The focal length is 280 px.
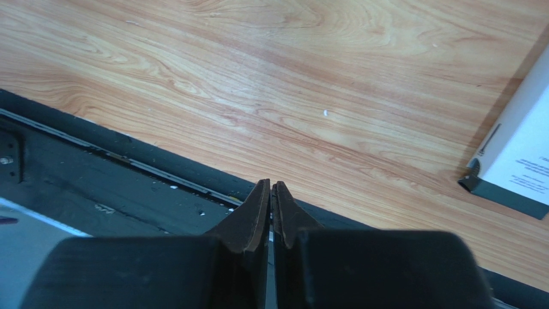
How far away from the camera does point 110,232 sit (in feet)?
1.156

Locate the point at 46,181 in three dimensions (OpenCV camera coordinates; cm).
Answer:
(-29.0, 3.6, 35.3)

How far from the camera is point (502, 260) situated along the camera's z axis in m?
0.259

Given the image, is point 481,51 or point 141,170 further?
point 141,170

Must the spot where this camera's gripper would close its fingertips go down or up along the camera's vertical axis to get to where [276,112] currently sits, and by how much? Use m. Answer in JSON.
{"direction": "up", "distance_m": 0.056}

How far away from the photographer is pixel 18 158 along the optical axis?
344 mm

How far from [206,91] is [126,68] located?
0.298 feet

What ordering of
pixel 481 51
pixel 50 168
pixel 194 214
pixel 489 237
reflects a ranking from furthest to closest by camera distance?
pixel 50 168 > pixel 194 214 > pixel 489 237 > pixel 481 51

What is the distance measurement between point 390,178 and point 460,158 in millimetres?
60

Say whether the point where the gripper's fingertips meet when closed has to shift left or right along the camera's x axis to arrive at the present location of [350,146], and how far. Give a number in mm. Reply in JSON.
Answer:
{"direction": "right", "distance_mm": 75}

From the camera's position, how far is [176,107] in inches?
11.23

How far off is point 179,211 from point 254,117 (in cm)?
14.7

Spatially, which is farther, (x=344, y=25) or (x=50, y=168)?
(x=50, y=168)

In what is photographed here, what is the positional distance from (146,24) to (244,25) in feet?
0.325

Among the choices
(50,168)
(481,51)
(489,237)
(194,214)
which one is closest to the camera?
(481,51)

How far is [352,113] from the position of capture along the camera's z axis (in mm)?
248

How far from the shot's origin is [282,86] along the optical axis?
254mm

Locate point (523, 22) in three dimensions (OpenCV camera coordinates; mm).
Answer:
(185, -96, 201)

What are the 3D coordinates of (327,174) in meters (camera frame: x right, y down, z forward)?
(0.055, 0.021, 0.271)

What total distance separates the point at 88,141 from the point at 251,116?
21.4cm

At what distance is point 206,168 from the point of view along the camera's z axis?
0.994 ft

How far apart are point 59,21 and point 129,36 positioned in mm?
83

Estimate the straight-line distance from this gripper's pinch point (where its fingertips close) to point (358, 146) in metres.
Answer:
0.136

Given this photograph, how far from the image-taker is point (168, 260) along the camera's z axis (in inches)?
1.26

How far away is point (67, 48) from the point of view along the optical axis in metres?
0.292

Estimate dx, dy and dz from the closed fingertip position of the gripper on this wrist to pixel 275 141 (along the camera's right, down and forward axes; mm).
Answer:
(5, -29, 123)
